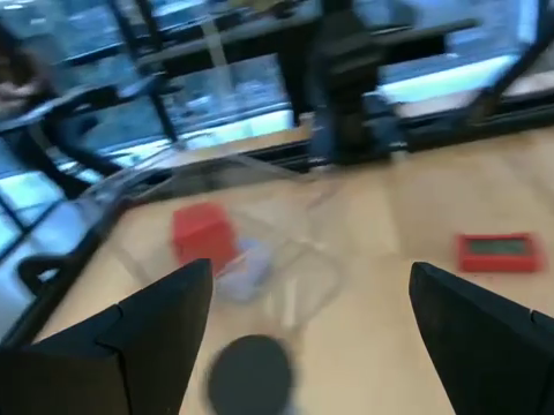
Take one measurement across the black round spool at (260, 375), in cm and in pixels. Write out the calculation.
Real span ~ 4.1 cm
Endpoints: (209, 375), (292, 375)
Span in the image = 292 - 209 = 83 px
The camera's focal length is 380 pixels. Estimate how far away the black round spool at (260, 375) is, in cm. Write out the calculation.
Depth = focal length * real span / span in the image = 380 * 4.1 / 83 = 18.8 cm
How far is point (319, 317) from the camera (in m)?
0.319
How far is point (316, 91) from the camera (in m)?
0.477
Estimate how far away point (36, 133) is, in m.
1.999
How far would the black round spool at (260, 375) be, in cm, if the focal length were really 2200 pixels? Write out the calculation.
Depth = focal length * real span / span in the image = 2200 * 4.1 / 83 = 108.7 cm
